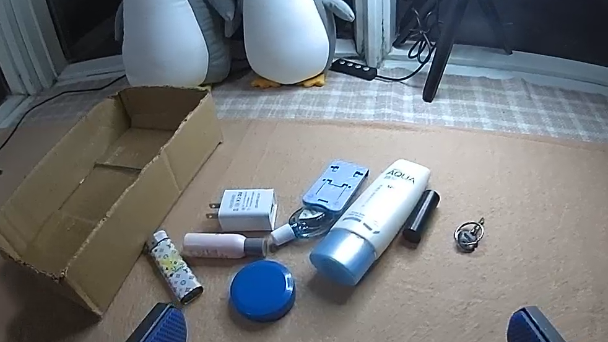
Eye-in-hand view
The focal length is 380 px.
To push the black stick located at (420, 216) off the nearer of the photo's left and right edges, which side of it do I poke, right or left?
Left
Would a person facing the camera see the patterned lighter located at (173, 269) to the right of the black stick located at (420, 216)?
Yes
